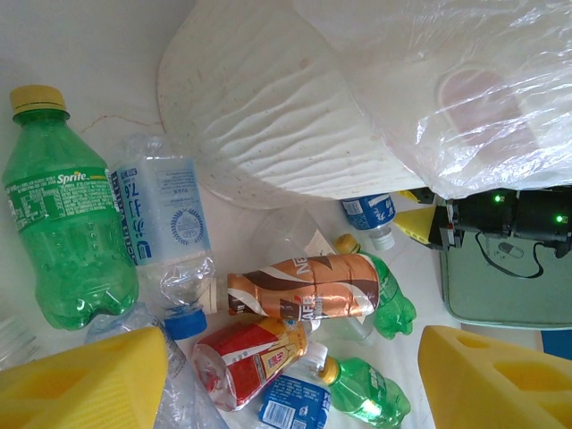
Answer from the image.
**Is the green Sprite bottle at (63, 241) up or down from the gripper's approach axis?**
It's down.

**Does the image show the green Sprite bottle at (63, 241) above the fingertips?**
Yes.

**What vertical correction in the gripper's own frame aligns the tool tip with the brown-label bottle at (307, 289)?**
Go 11.9 cm down.

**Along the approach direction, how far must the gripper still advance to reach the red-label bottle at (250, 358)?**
Roughly 14.1 cm.

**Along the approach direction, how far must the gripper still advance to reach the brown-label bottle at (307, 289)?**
Roughly 17.8 cm.

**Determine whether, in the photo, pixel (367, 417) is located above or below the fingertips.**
Pixel (367, 417) appears below the fingertips in the photo.

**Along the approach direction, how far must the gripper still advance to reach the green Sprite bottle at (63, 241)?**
Roughly 11.5 cm.

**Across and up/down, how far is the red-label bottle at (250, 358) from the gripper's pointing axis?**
Move the gripper 3.2 cm left and 16.3 cm down.

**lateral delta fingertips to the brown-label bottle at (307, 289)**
Approximately 1.6 cm right.

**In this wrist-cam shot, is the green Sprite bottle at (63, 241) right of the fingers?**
no

